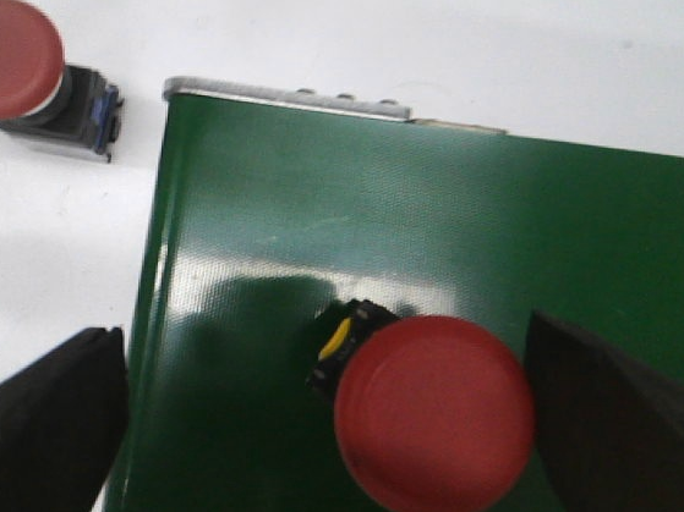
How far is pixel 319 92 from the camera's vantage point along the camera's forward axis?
10.34 inches

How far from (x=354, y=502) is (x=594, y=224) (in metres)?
0.116

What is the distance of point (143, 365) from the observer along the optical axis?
0.185 m

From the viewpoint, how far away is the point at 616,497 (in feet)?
0.276

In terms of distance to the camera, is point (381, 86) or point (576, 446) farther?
point (381, 86)

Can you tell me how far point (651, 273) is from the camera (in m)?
0.199

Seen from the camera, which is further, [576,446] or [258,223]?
[258,223]

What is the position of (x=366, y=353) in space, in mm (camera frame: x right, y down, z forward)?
(5, 19, 117)

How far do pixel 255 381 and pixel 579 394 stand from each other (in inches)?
4.46

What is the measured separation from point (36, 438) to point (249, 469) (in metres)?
0.115

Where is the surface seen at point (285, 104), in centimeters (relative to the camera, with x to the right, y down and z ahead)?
(-1.8, -4.9, 19.0)

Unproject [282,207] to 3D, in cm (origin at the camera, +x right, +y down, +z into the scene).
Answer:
(-1.9, -1.6, 19.0)

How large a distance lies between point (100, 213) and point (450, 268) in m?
0.150

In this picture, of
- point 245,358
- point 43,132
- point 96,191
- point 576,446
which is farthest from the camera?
point 96,191

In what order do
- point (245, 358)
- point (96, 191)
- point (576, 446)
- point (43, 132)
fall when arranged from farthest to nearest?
point (96, 191) → point (43, 132) → point (245, 358) → point (576, 446)

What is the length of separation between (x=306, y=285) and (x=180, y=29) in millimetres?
142

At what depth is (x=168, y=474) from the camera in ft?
0.598

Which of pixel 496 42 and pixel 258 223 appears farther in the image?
pixel 496 42

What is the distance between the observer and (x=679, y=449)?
72 mm

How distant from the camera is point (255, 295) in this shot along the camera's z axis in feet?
0.619

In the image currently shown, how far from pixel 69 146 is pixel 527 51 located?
20.1 cm

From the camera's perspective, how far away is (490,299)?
0.194 m

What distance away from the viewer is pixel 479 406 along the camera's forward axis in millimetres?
113
